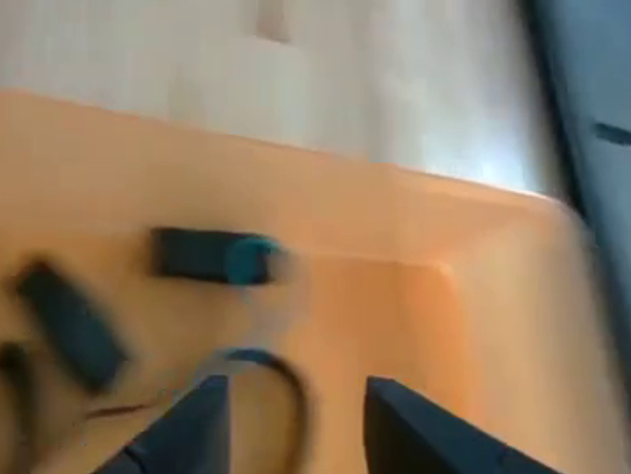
Input: I need the distance between the fingertips and the orange translucent bin near 442,301. (Unit: centimeters) Number only.
Output: 20.8
